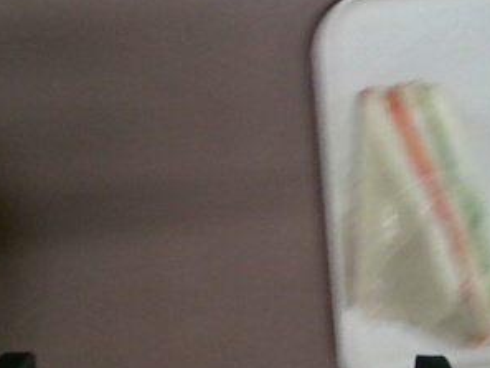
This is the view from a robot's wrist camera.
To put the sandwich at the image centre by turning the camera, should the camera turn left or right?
right
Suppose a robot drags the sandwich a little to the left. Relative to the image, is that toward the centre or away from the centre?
toward the centre
